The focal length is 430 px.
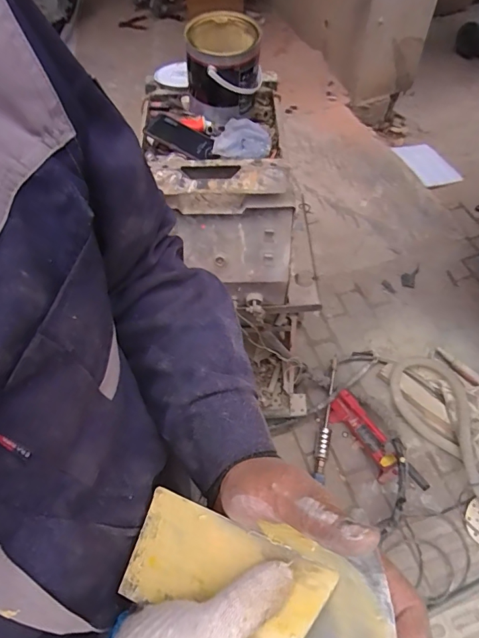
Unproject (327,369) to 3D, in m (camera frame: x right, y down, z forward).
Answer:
(0.325, 0.189, 1.583)

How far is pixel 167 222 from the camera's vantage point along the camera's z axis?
384mm

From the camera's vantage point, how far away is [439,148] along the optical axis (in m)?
2.385

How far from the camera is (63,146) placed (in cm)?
24.5

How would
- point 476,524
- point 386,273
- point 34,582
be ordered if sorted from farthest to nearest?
point 386,273
point 476,524
point 34,582

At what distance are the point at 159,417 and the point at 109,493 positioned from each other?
7.8 cm

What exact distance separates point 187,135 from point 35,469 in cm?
88.8

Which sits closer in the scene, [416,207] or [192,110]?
[192,110]

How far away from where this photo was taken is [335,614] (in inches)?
9.91

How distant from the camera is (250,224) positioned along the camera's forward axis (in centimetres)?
92.2

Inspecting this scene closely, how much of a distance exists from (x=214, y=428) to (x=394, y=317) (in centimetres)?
157.0

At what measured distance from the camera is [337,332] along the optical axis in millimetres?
1716

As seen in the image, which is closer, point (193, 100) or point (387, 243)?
point (193, 100)

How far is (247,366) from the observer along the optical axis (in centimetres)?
37.4

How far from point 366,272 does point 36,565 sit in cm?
180.5

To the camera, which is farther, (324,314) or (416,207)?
(416,207)

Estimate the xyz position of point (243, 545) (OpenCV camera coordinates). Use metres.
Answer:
(0.003, 0.150, 0.275)

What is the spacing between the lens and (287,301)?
1061mm

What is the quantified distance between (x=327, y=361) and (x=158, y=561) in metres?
1.404

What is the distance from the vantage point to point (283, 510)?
0.244m

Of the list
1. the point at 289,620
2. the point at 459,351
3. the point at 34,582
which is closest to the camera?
the point at 34,582

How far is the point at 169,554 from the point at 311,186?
79.14 inches

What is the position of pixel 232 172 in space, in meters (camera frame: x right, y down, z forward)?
(-0.014, -0.296, 0.887)
